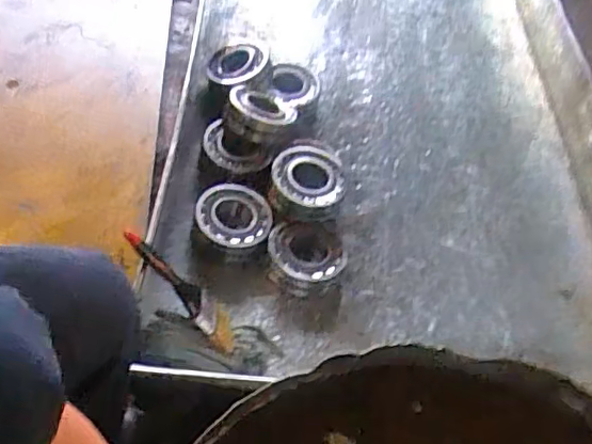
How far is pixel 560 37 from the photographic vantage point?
1245 millimetres

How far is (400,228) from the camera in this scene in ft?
3.240

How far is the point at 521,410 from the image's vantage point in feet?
1.981

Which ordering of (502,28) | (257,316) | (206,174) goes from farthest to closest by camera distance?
(502,28), (206,174), (257,316)

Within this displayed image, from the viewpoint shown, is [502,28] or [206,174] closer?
[206,174]

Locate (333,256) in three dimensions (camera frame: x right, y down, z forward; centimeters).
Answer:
(5.1, 4.9, 87.2)

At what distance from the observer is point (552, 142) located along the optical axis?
44.02 inches

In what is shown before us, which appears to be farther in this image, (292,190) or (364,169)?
(364,169)

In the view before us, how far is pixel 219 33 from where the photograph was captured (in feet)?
3.853

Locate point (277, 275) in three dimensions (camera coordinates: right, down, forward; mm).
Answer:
(-27, 76, 864)

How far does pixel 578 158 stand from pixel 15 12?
1163 millimetres

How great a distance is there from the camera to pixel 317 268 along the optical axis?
0.865 meters

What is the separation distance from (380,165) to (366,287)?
0.239 m

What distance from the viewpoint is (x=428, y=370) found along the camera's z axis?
602 mm

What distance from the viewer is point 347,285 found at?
898 mm

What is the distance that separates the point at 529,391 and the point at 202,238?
467mm

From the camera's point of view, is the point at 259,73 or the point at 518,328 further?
the point at 259,73

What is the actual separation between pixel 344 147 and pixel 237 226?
0.902 feet

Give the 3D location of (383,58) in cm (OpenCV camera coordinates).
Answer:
(16.7, -31.9, 121.2)

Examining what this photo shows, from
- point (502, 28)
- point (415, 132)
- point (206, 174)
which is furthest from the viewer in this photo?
point (502, 28)

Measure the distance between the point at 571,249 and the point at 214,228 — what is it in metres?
0.547

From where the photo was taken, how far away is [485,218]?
1.013 metres

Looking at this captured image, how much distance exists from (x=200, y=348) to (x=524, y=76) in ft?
2.788
